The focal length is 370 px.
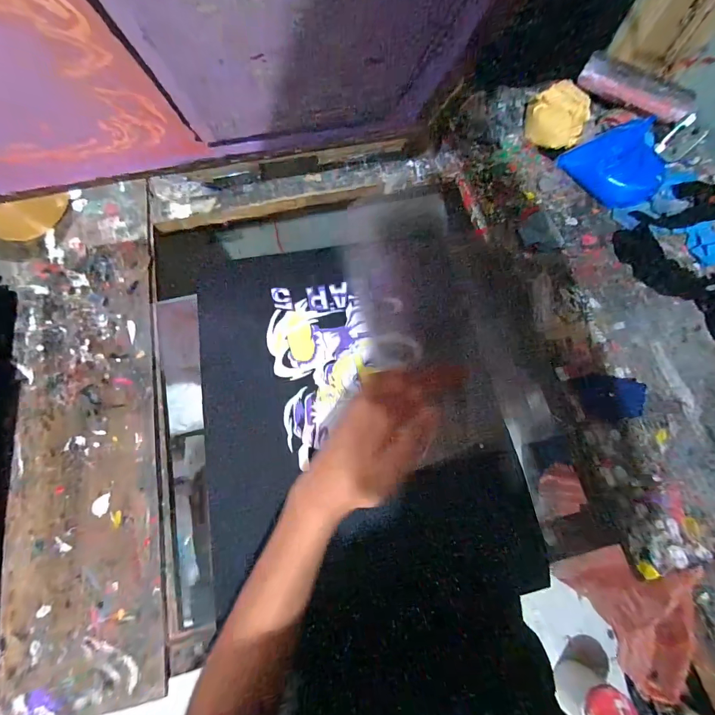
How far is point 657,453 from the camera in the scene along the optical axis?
0.440 metres

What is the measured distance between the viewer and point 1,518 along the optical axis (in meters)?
0.405

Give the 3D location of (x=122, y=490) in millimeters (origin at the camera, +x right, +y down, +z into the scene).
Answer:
(-270, 153, 423)

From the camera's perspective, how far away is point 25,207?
1.658 ft

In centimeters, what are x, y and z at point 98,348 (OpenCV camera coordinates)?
(-33.4, -1.2, 47.4)

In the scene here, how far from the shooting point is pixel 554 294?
20.24 inches

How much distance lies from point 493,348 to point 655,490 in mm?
242

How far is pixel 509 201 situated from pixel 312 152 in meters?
0.307

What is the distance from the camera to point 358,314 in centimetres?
49.5

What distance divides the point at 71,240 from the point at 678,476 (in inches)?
33.25

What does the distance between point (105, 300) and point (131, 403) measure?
0.500 ft

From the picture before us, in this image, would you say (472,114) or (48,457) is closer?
(48,457)

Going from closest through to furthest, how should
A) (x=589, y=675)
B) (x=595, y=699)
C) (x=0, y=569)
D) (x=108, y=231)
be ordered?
1. (x=0, y=569)
2. (x=108, y=231)
3. (x=595, y=699)
4. (x=589, y=675)

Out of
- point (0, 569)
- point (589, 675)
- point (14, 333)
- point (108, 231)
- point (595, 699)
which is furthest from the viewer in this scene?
point (589, 675)

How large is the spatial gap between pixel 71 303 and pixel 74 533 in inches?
11.39

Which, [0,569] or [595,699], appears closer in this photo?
[0,569]

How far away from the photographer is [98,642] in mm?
373

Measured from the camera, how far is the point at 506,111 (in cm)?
57.8

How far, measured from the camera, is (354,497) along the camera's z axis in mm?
301

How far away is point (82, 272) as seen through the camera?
0.507 metres

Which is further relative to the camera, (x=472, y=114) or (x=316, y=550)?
(x=472, y=114)

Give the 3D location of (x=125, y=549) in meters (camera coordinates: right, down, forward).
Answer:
(-0.253, 0.210, 0.402)

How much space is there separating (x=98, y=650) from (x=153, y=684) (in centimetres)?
6.7
